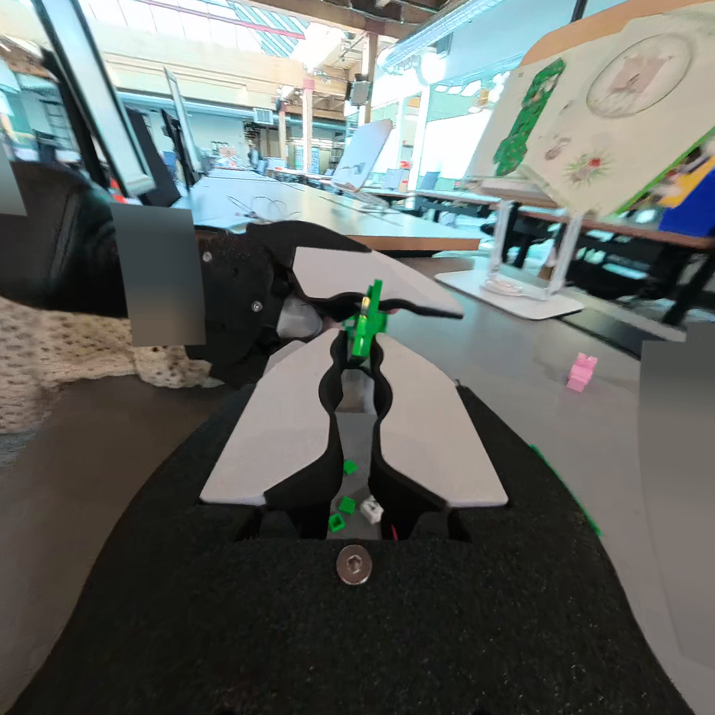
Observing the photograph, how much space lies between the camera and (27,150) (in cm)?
303.2

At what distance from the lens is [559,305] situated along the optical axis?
19.57 inches

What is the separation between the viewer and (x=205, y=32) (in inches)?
189.03

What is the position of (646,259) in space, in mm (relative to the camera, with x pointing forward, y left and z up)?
(1359, -1310, 446)

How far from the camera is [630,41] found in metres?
0.341

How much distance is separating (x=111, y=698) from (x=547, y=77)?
70.8 centimetres

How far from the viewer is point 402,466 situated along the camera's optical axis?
70 mm

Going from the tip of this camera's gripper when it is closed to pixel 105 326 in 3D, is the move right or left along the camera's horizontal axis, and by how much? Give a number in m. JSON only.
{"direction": "left", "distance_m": 0.200}

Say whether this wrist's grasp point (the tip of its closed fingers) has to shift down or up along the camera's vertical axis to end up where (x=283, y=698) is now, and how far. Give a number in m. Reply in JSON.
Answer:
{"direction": "down", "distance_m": 0.052}

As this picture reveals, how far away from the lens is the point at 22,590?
131mm

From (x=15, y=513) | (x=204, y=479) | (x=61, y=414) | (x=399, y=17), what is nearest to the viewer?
(x=204, y=479)

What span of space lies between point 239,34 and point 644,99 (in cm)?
716.0

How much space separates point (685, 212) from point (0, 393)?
2.034m

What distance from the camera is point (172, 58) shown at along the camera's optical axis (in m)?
4.801

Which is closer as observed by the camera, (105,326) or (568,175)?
(105,326)

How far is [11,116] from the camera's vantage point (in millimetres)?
3538

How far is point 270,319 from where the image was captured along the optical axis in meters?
0.164

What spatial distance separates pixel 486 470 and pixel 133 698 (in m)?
0.068

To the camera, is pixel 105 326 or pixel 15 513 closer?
pixel 15 513

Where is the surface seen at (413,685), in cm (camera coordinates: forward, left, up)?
(3.8, -0.7, -4.2)

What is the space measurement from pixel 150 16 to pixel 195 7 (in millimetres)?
690

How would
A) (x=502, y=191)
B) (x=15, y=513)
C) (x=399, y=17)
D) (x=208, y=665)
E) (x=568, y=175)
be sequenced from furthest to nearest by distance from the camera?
(x=399, y=17) > (x=502, y=191) > (x=568, y=175) > (x=15, y=513) > (x=208, y=665)

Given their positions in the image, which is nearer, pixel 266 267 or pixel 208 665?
pixel 208 665

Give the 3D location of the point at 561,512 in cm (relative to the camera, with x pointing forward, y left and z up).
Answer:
(6.1, -4.1, -3.1)

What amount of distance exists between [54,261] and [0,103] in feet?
20.234

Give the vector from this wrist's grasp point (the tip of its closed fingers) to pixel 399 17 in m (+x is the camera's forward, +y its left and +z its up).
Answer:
(4.762, -0.685, 5.547)

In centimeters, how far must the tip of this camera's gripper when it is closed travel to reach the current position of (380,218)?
94.5
